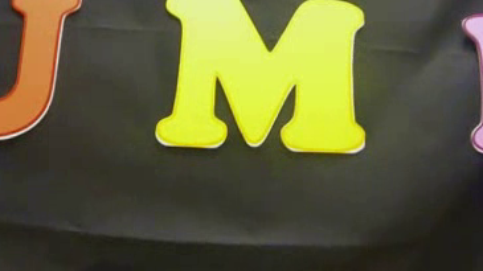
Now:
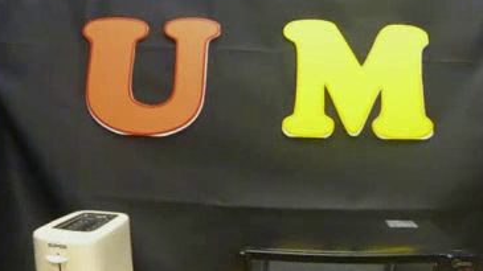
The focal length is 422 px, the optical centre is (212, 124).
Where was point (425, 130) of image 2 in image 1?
[353, 140]
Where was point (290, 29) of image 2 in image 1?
[175, 1]
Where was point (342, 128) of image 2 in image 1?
[238, 136]
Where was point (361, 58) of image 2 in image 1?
[270, 41]
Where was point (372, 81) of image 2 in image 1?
[284, 72]
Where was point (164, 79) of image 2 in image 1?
[7, 66]
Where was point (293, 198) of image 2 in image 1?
[166, 229]
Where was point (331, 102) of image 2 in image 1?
[225, 99]
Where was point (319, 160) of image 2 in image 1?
[206, 177]
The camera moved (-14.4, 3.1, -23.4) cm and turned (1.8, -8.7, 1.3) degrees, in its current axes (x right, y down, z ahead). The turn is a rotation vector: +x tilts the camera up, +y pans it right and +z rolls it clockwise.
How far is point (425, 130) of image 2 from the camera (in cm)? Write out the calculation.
In image 1: (353, 140)
Lens distortion: too large to triangulate
Estimated depth ≈ 87.3 cm
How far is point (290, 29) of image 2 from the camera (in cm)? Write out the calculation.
In image 1: (175, 1)
Lens distortion: too large to triangulate
Estimated depth ≈ 92.5 cm
